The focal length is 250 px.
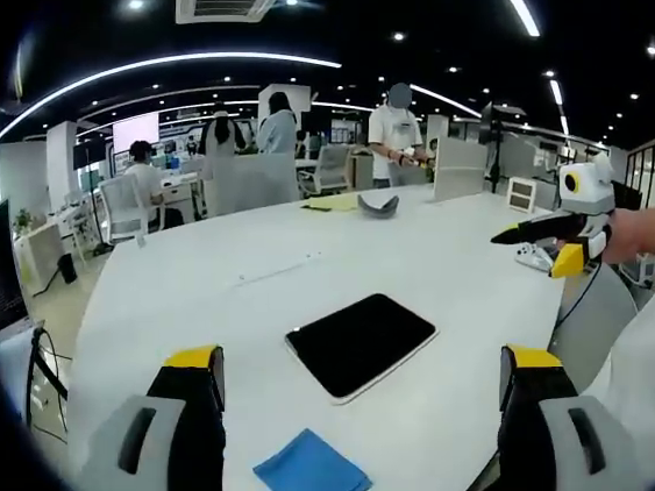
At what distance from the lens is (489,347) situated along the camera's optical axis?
0.336 metres

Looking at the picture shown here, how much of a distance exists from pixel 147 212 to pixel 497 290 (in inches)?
90.82

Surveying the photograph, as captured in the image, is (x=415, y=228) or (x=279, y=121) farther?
(x=279, y=121)

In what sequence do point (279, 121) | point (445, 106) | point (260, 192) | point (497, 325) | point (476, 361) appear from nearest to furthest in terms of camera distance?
point (476, 361), point (497, 325), point (260, 192), point (279, 121), point (445, 106)

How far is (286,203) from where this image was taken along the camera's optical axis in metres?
1.298

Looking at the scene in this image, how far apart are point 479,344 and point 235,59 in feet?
17.148

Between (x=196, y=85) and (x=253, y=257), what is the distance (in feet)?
18.647

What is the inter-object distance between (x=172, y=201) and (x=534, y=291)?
2.823 metres

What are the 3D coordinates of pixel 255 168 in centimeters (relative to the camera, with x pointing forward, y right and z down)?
(119.5, -38.1, -39.6)

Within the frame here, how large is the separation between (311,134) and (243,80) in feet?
7.960

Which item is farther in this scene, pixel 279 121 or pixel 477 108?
pixel 477 108

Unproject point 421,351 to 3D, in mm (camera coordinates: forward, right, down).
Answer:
(355, 151, 177)

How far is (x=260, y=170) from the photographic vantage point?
1.209 metres

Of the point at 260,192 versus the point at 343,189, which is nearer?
the point at 260,192

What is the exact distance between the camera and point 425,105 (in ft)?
18.404

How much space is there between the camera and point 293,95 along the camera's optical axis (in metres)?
5.246

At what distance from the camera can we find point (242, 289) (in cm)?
53.8

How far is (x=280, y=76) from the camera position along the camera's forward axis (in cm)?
458.2

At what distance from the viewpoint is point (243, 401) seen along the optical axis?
0.279 metres

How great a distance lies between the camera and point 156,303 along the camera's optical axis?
0.468m

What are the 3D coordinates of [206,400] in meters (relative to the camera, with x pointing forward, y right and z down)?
(0.067, -0.045, 0.055)

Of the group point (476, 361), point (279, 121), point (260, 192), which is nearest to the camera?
point (476, 361)
